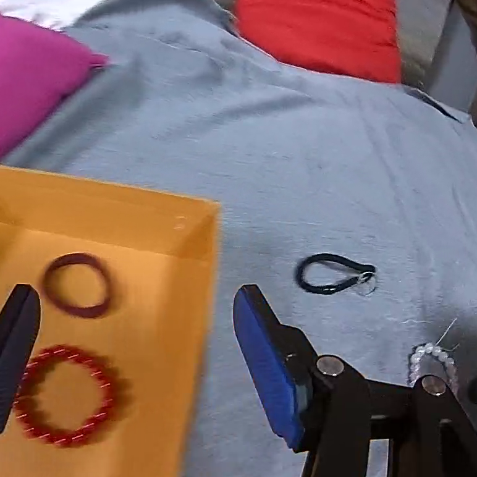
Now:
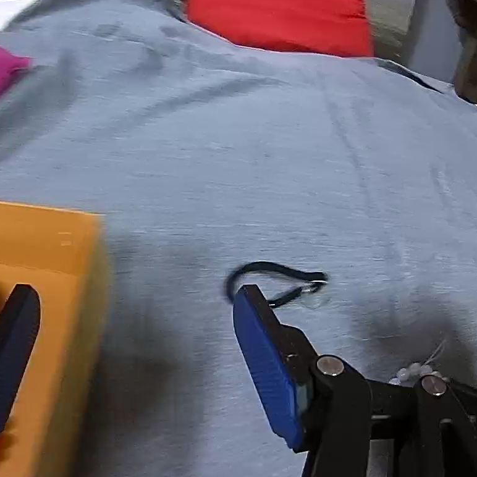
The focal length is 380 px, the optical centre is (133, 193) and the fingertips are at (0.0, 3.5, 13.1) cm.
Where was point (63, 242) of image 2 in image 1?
[177, 226]
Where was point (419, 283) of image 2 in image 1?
[443, 282]
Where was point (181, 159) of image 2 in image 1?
[248, 163]
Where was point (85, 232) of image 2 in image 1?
[202, 218]
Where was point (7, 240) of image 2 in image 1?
[116, 221]
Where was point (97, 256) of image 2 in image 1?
[213, 240]
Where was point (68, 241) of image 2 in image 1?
[182, 225]
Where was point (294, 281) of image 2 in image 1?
[350, 271]
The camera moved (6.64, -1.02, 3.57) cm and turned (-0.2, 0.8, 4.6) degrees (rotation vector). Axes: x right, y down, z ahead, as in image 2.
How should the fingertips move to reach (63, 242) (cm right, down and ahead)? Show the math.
In image 1: (177, 226)
Lens distortion: small
Without the rotation = (177, 226) rotated by (0.2, -0.8, -4.6) degrees = (174, 221)
Shift in x = 174 - 63 = 111 px
Pixels from centre = 174 - 133 = 41 px
Depth = (focal length × move right - pixels from centre × move ahead) / shift = (380 × 6.64 - 41 × 3.57) / 111 = (2523.2 - 146.37) / 111 = 2376.83 / 111 = 21.4 cm
Right of the camera = (x - centre x) × depth / focal length = (63 - 133) × 21.4 / 380 = -3.9 cm
Down from the camera = (y - centre y) × depth / focal length = (242 - 193) × 21.4 / 380 = 2.8 cm
Offset = (right, down, depth) - fingertips = (-3.9, 2.8, 21.4) - (0.0, 3.5, 13.1) = (-3.9, -0.7, 8.3) cm
Is that point where the fingertips would close? no
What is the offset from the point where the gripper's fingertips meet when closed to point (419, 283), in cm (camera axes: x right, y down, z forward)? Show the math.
In image 1: (443, 282)
Lens distortion: large, but it has little effect on this depth
Without the rotation = (443, 282) rotated by (0.2, -0.8, -4.6) degrees = (440, 255)
Shift in y = 255 - 283 = -28 px
Pixels from centre = 255 - 193 = 62 px
Depth = (focal length × move down - pixels from centre × move ahead) / shift = (380 × (-1.02) - 62 × 3.57) / (-28) = (-387.6 - 221.34) / (-28) = -608.94 / (-28) = 21.7 cm
Right of the camera ≈ 21.3 cm
Down from the camera ≈ 6.8 cm
Offset = (right, down, depth) - fingertips = (21.3, 6.8, 21.7) - (0.0, 3.5, 13.1) = (21.3, 3.3, 8.6) cm
Is that point where the fingertips would close? no
